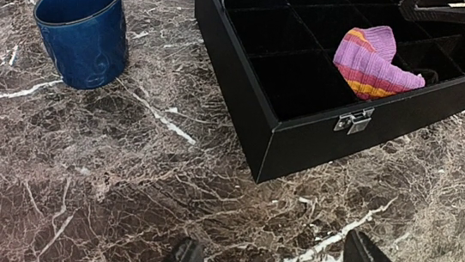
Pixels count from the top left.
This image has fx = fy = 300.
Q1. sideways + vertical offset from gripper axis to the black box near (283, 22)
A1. Right: 0.5 inches / up: 1.1 inches.

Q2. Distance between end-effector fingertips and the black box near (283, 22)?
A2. Approximately 10.3 inches.

